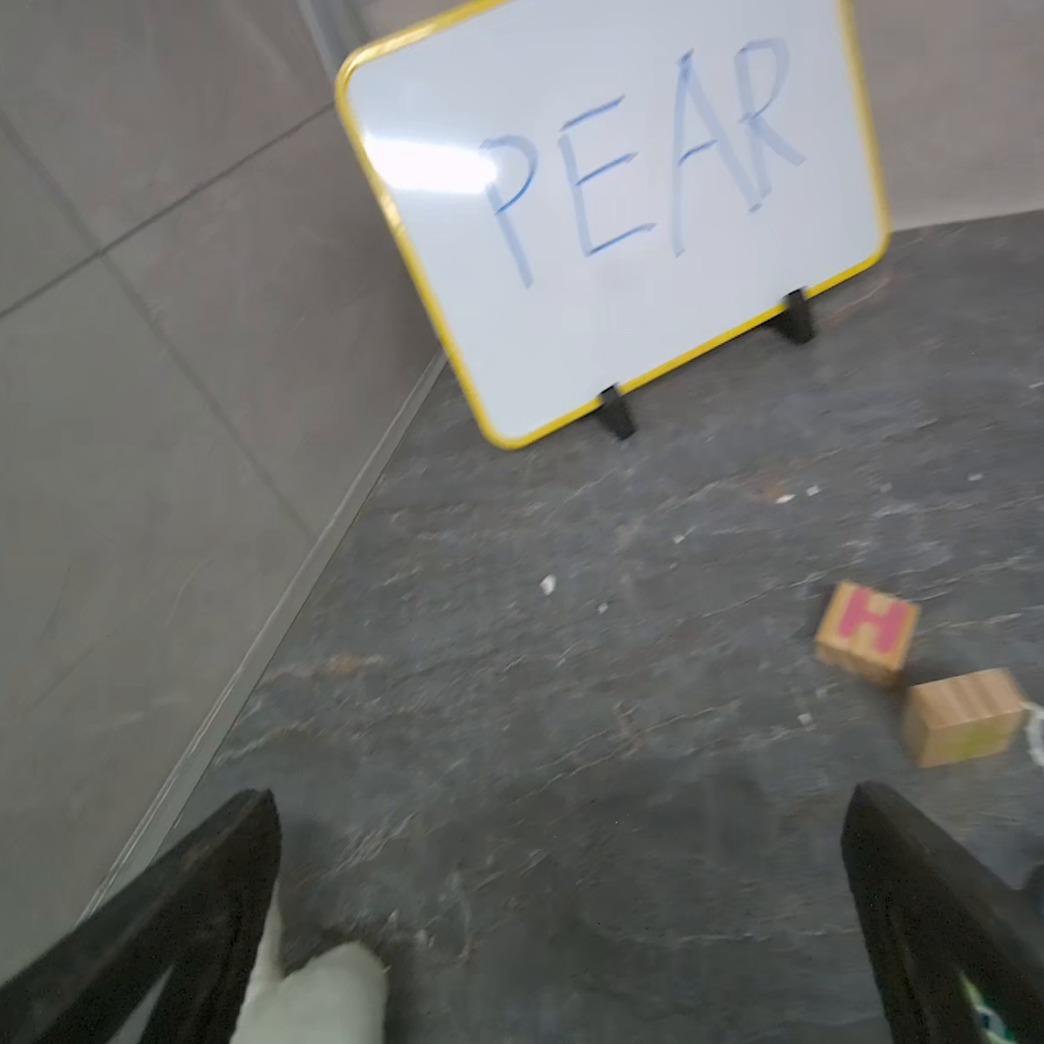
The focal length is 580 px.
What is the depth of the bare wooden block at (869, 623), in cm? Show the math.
True size: about 3.3 cm
Opposite edges: (853, 671), (880, 592)
Apparent size = sqrt((880 - 853)^2 + (671 - 592)^2) = 83 px
Depth = focal length * true size / apparent size = 580 * 3.3 / 83 = 23.1 cm
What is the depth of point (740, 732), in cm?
23.0
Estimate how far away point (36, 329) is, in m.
0.297
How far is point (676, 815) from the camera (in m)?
0.217
